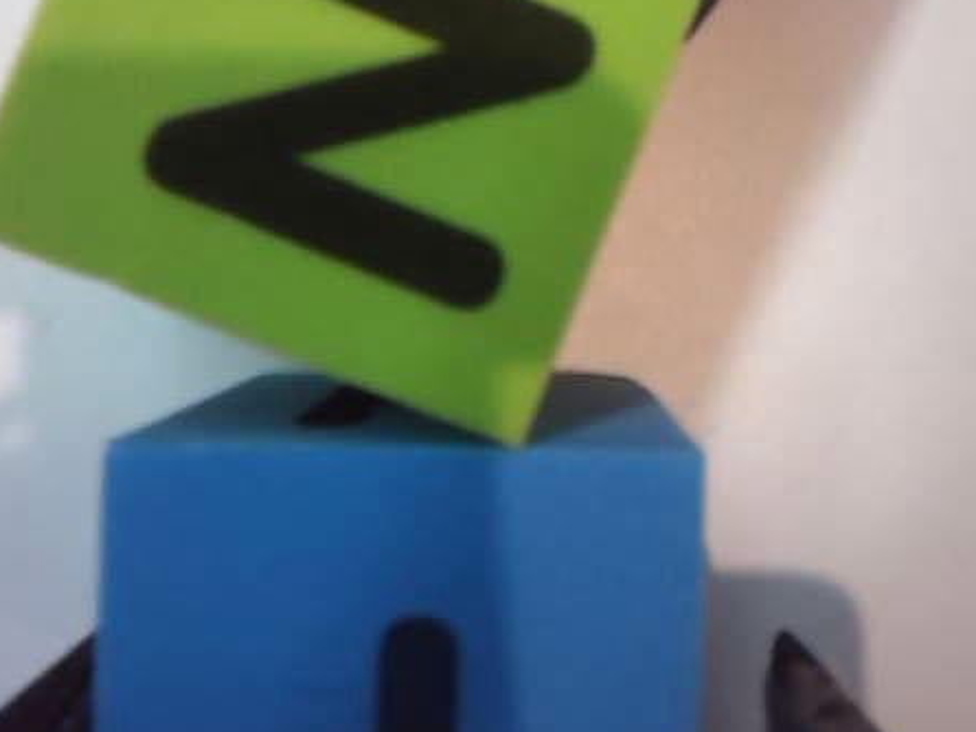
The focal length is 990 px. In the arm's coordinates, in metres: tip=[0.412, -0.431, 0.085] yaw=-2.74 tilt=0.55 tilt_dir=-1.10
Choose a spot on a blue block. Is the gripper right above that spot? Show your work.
Blue block: at (384, 601)
Where the gripper would land: (441, 668)
Gap right in the image: about -0.002 m
Gap up in the image: about 0.011 m
Image right, in the arm's axes = (cos(yaw), sin(yaw)) = (cos(-2.74), sin(-2.74)) = (-0.920, -0.391)
Image up, in the arm's axes = (-sin(yaw), cos(yaw)) = (0.391, -0.920)
Move = gap right * image right + gap up * image up = -0.002 * (-0.920, -0.391) + 0.011 * (0.391, -0.920) = (0.006, -0.009) m
Target = tip + move = (0.412, -0.431) + (0.006, -0.009) = (0.418, -0.440) m
Distance to move = sqrt(0.006^2 + (-0.009)^2) = 0.011 m
Lined up (within 0.02 m)? 0.011 < 0.02, so yes
